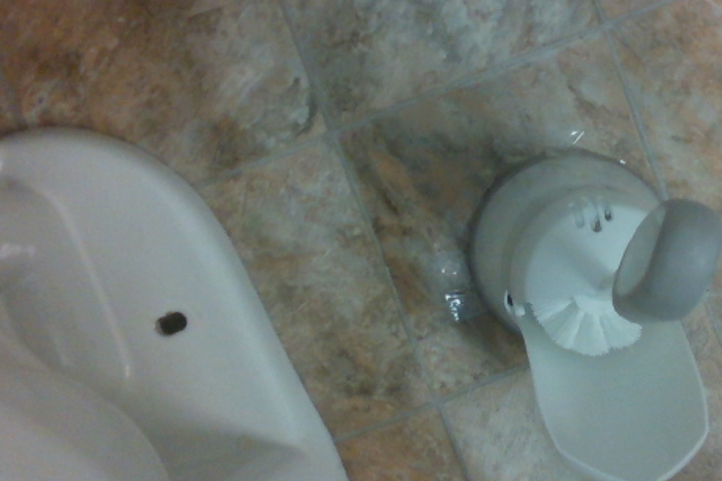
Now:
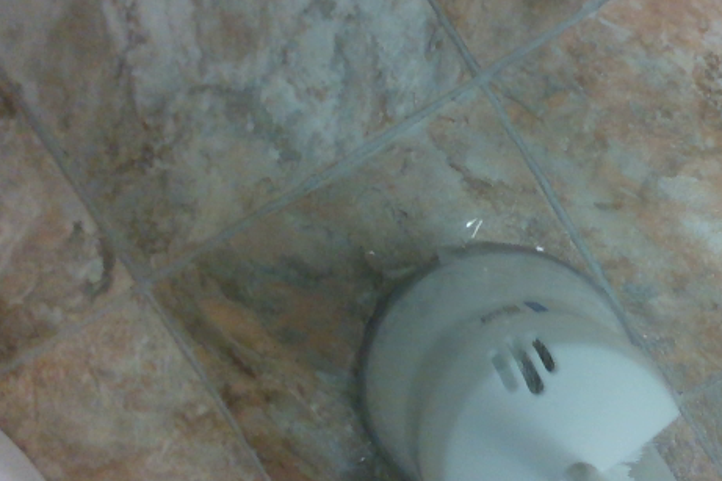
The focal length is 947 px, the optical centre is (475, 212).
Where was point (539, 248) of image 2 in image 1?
[622, 161]
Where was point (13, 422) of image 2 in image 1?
[226, 210]
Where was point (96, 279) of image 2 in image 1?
[302, 122]
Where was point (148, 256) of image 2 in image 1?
[340, 112]
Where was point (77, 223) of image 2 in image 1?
[297, 78]
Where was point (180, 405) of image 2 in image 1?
[343, 224]
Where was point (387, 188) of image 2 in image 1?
[520, 95]
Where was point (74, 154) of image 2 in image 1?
[303, 28]
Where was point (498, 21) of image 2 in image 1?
out of view
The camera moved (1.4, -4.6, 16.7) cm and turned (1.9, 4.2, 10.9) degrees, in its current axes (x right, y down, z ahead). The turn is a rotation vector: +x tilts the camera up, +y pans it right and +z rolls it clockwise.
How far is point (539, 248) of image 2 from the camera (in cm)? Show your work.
Match in image 1: (622, 161)
Lens distortion: small
Corrected for the turn = (622, 161) rotated by (-1.9, -4.2, -10.9) degrees = (543, 173)
Parallax in y = 173 - 248 = -75 px
Pixels from centre = 173 - 212 = -39 px
Depth = (focal length × move down - pixels from centre × move ahead) / parallax = (947 × (-4.6) - (-39) × 16.7) / (-75) = (-4356.2 - (-651.3)) / (-75) = -3704.9 / (-75) = 49.4 cm
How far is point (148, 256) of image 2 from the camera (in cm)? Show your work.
Match in image 1: (340, 112)
Lens distortion: small
Corrected for the turn = (340, 112) rotated by (-1.9, -4.2, -10.9) degrees = (255, 177)
Parallax in x = 255 - 148 = 107 px
Pixels from centre = 255 - 475 = -220 px
Depth = (focal length × move right - pixels from centre × move ahead) / parallax = (947 × 1.4 - (-220) × 16.7) / 107 = (1325.8 - (-3674)) / 107 = 4999.8 / 107 = 46.7 cm
